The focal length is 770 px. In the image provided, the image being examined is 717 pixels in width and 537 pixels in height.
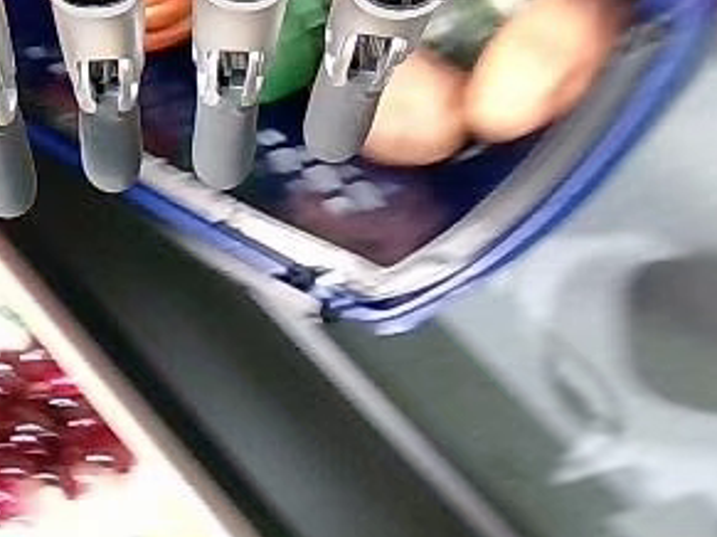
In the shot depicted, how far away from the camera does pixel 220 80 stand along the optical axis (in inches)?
6.50

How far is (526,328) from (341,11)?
630 millimetres

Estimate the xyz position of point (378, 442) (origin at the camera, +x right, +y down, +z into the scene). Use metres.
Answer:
(0.019, 0.169, 0.776)

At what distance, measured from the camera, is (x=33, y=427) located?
517 mm

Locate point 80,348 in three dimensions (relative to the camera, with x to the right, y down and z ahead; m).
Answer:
(-0.150, 0.042, 0.404)

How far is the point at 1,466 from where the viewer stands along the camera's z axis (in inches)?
20.07

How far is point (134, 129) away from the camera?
171 mm

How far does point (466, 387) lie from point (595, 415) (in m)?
0.109

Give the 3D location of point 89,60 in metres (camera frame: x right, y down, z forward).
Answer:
(-0.050, -0.040, 0.146)

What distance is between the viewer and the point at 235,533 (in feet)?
1.290

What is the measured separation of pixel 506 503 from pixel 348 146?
2.209ft

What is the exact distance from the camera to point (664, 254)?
704 mm

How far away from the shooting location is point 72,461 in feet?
1.691

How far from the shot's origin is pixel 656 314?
71.9 cm

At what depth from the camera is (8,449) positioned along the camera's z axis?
1.681 ft
